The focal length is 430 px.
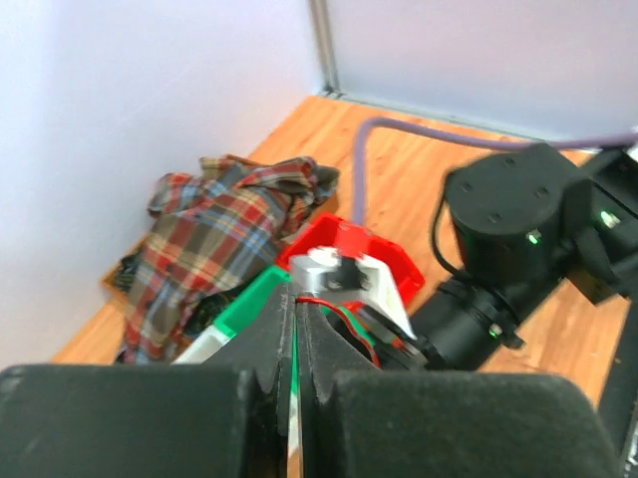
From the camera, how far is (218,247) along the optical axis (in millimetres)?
566

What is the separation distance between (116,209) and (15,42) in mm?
271

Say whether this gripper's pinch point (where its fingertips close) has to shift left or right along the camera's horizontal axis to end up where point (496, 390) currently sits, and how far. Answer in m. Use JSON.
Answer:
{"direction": "right", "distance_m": 0.022}

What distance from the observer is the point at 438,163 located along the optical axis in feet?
2.633

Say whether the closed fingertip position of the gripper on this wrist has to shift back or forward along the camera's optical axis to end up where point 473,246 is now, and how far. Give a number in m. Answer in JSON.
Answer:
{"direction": "forward", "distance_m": 0.093}

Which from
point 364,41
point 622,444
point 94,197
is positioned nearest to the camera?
point 622,444

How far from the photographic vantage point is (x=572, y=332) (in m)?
0.566

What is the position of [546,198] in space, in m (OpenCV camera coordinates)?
(0.116, -0.021, 0.225)

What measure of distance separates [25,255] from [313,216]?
433 millimetres

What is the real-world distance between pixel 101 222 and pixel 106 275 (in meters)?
0.098

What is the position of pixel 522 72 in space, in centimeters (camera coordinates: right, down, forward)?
(36.9, -30.3, 79.8)

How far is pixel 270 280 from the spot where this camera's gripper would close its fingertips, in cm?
47.2

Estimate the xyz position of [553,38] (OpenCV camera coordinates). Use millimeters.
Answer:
(389, -334, 732)

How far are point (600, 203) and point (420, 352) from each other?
5.99 inches

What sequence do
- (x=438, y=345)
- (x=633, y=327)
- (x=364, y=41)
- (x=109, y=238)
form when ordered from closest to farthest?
(x=438, y=345) < (x=633, y=327) < (x=109, y=238) < (x=364, y=41)

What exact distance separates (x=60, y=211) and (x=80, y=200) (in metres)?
0.033

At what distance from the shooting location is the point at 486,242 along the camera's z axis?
232mm

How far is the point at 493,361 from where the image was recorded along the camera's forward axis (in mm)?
558

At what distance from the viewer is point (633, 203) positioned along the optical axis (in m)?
0.273

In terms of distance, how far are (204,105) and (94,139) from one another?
0.220 m

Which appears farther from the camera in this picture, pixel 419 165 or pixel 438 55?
pixel 438 55

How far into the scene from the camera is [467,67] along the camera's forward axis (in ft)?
2.783

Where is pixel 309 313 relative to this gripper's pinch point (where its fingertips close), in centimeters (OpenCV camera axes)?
(0.6, 0.0, -3.3)

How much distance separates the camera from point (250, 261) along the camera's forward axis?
0.576 meters

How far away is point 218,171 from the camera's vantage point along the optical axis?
2.148 feet

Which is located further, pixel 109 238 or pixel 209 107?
pixel 209 107

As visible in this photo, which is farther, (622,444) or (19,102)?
(19,102)
